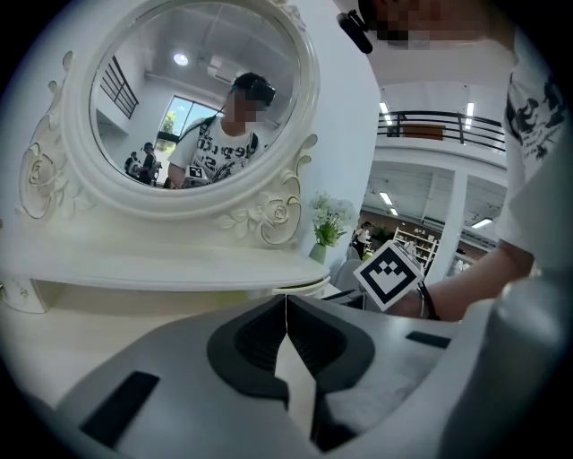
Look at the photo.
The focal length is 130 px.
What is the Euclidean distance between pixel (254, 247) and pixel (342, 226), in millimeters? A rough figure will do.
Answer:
About 239 mm
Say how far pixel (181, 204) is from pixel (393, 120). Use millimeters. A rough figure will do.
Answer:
About 3943 mm
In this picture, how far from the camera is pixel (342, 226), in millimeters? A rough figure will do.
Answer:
About 354 mm
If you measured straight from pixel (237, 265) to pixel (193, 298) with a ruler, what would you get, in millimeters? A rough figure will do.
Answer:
About 111 mm
